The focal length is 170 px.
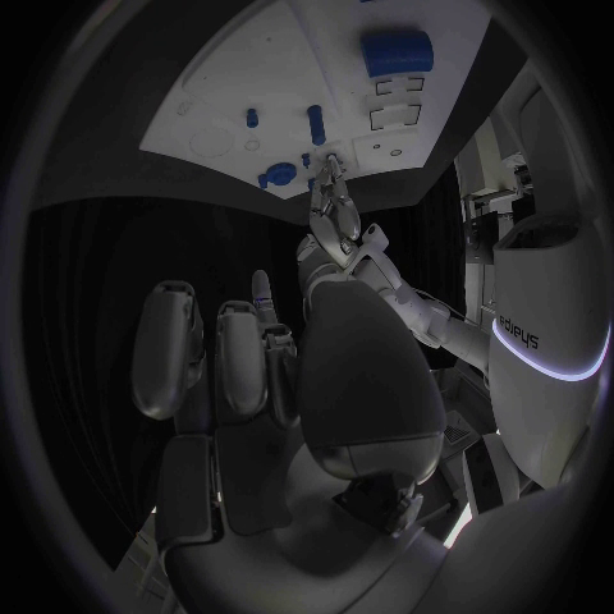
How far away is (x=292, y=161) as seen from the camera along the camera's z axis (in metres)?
0.28

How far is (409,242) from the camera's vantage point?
1188 mm

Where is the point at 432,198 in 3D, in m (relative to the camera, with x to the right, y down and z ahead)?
(1.089, -0.716, 1.085)

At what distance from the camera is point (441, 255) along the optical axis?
3.660 feet

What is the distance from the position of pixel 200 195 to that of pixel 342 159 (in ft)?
1.03

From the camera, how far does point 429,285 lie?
3.900 feet

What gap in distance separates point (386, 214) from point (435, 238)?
45.4 cm

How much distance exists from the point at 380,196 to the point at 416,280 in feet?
3.18

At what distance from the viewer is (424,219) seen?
3.713 feet

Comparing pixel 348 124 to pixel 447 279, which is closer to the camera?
pixel 348 124

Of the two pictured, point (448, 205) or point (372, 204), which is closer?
point (372, 204)

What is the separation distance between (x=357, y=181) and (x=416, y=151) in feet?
0.59

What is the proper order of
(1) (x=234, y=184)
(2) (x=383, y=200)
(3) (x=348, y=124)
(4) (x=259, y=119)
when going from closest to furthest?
(4) (x=259, y=119), (3) (x=348, y=124), (1) (x=234, y=184), (2) (x=383, y=200)

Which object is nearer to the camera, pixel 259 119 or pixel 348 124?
pixel 259 119

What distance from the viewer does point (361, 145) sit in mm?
236

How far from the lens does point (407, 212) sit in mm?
1162

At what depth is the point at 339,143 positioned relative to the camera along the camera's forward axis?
0.779 ft

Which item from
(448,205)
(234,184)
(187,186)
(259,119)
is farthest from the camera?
(448,205)

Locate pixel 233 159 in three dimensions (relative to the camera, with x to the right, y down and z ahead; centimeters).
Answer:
(-11.7, -19.8, 23.6)

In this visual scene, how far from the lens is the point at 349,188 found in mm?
450

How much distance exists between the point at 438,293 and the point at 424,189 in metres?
1.04

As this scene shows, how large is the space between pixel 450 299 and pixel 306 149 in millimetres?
1470

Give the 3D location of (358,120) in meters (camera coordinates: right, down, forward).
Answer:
(0.081, -0.213, 0.185)
